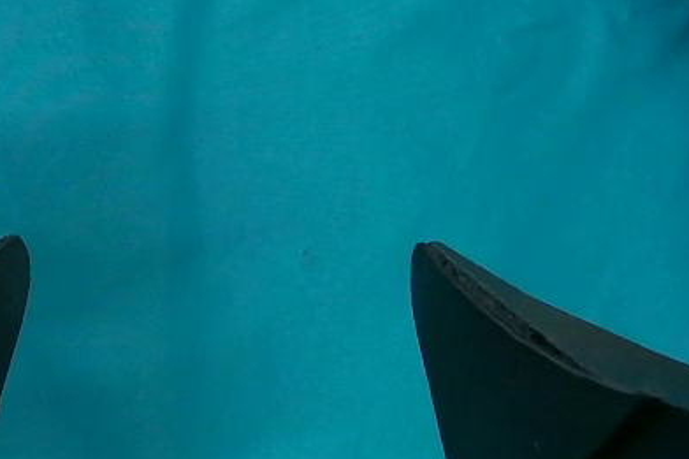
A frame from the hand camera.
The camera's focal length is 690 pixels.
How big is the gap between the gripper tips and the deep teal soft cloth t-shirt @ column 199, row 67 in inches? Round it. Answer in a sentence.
The gap from the gripper tips to the deep teal soft cloth t-shirt is around 4 inches.
